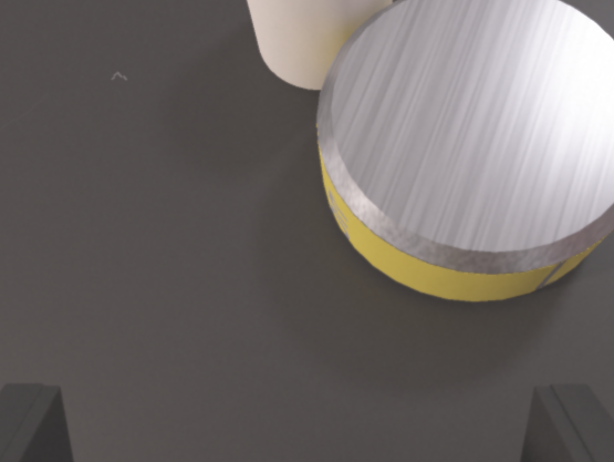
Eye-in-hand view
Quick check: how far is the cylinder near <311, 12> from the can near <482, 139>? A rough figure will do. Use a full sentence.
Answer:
Taking depth into account, the cylinder near <311, 12> and the can near <482, 139> are 0.06 metres apart.
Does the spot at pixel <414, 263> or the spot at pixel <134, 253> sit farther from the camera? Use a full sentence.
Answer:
Looking at the spot at pixel <414, 263> and the spot at pixel <134, 253>, the one further back is the spot at pixel <134, 253>.
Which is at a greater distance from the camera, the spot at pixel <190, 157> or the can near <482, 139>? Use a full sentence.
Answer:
Of the pair the spot at pixel <190, 157> and the can near <482, 139>, the one farther out is the spot at pixel <190, 157>.
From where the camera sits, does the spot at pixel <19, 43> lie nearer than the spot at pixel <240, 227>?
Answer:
no
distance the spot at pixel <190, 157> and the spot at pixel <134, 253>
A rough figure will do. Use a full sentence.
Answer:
In the real scene, the spot at pixel <190, 157> and the spot at pixel <134, 253> are separated by 0.03 metres, point to point.
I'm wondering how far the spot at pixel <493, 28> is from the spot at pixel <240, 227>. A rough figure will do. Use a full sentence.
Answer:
Going straight from the spot at pixel <240, 227> to the spot at pixel <493, 28> covers 0.09 metres.
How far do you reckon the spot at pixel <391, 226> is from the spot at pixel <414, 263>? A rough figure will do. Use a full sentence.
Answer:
A string stretched from the spot at pixel <391, 226> to the spot at pixel <414, 263> would measure 0.01 metres.
